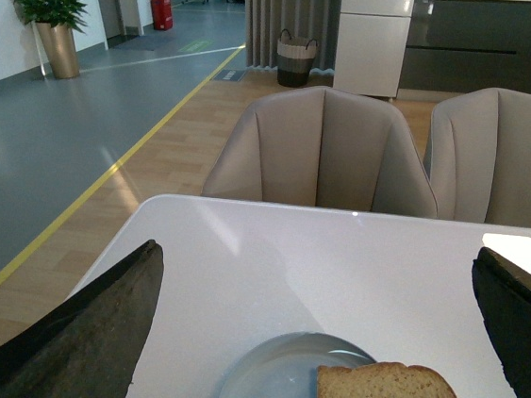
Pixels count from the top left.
Guess how far the plate located at (263, 370) is from the lens.
1: 416 centimeters
2: 195 centimeters
3: 91 centimeters
4: 43 centimeters
4
Which direction, left or right, aligns the end effector with the plate located at (263, 370)?
1: right
2: left
2
How far vertically does the plate located at (263, 370) sit from the gripper's forward line, in the gripper's own frame?
1: 33 centimeters down
2: 33 centimeters up
1
